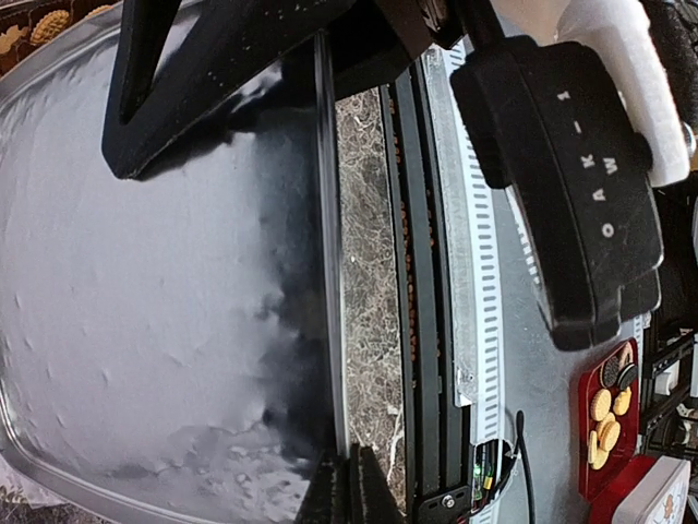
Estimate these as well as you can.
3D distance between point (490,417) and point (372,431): 14.3 centimetres.
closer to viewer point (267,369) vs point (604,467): Point (267,369).
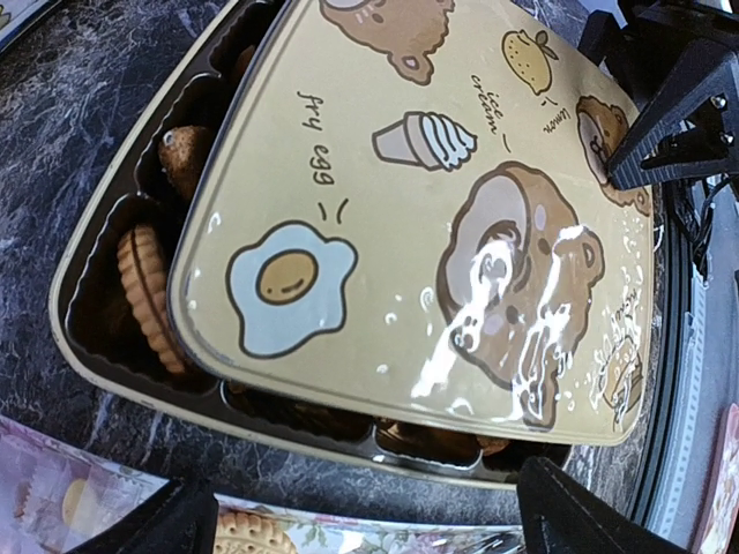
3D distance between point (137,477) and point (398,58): 16.2 centimetres.
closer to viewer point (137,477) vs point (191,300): Point (191,300).
